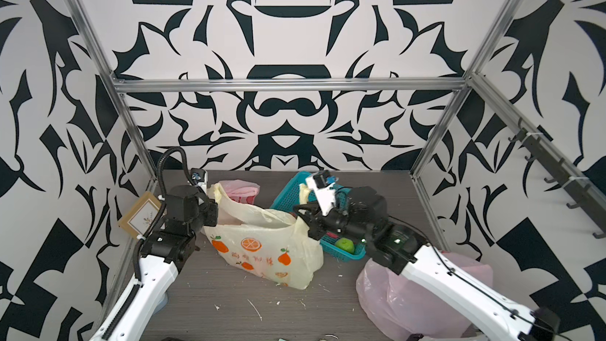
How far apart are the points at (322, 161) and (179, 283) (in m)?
0.768
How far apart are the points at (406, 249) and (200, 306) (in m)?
0.639
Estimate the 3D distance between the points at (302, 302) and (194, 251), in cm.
45.3
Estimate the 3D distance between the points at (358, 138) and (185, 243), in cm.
87.9
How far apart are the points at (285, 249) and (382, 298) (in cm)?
28.9
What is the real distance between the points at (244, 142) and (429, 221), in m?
0.807
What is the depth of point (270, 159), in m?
1.221
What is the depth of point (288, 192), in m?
1.047
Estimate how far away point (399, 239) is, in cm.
50.8
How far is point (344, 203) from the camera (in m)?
0.530
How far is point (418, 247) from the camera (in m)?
0.499
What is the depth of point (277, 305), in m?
0.869
